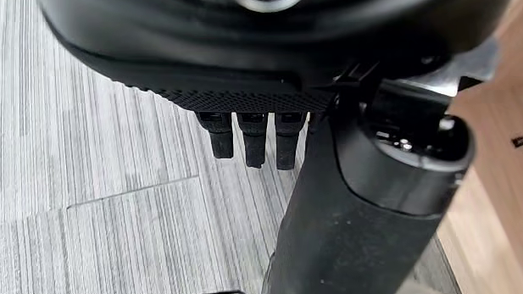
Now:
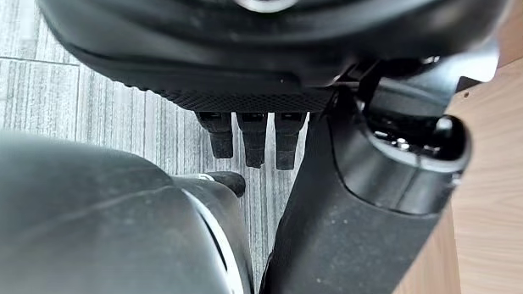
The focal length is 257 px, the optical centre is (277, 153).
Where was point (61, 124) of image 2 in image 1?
[198, 224]
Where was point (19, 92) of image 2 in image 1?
[164, 209]
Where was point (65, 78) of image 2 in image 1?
[191, 188]
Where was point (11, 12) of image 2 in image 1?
[142, 151]
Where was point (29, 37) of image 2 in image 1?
[159, 165]
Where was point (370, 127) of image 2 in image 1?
on the gripper
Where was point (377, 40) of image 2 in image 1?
on the gripper
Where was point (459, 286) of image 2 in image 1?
out of view
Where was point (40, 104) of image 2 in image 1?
[180, 214]
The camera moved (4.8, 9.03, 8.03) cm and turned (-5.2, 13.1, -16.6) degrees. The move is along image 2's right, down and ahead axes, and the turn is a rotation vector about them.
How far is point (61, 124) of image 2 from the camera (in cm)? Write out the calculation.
In image 1: (198, 224)
Lens distortion: small
Corrected for the turn = (198, 224) rotated by (5.2, -13.1, 16.6) degrees = (114, 169)
Disparity in x = 114 - 61 = 53 px
Pixels from centre = 114 - 277 = -163 px
Depth = (focal length × move right - pixels from centre × move ahead) / disparity = (257 × 4.8 - (-163) × 8.03) / 53 = (1233.6 - (-1308.89)) / 53 = 2542.49 / 53 = 48.0 cm
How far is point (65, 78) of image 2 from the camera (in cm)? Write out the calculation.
In image 1: (191, 188)
Lens distortion: small
Corrected for the turn = (191, 188) rotated by (5.2, -13.1, 16.6) degrees = (116, 129)
Disparity in x = 116 - 65 = 51 px
Pixels from centre = 116 - 277 = -161 px
Depth = (focal length × move right - pixels from centre × move ahead) / disparity = (257 × 4.8 - (-161) × 8.03) / 51 = (1233.6 - (-1292.83)) / 51 = 2526.43 / 51 = 49.5 cm
